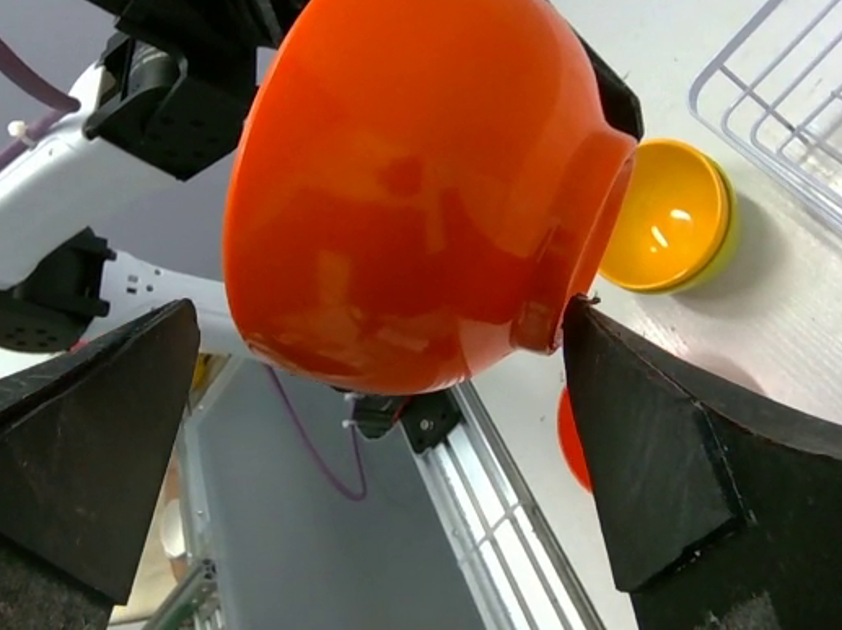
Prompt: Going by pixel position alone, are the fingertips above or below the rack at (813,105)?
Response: The fingertips appear below the rack at (813,105) in the frame.

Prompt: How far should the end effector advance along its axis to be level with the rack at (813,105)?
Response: Approx. 11.3 inches.

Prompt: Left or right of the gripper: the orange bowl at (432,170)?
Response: The orange bowl at (432,170)? right.

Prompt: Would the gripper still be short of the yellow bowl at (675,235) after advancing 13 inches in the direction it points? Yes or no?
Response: No.

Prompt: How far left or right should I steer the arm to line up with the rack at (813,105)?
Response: Roughly 11.8 inches to the right.

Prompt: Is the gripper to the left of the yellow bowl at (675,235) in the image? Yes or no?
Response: Yes.

